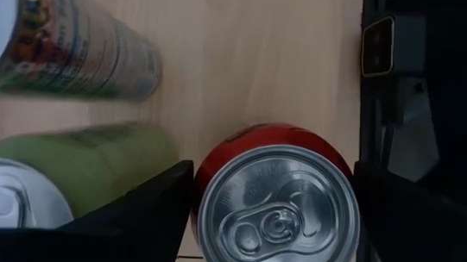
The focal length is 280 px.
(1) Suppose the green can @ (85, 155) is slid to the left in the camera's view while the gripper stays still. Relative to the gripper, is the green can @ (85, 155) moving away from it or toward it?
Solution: away from it
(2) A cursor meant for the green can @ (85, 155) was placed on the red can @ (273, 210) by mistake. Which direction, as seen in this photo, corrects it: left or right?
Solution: left
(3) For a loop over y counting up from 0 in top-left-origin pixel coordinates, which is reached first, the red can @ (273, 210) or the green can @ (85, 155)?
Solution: the green can
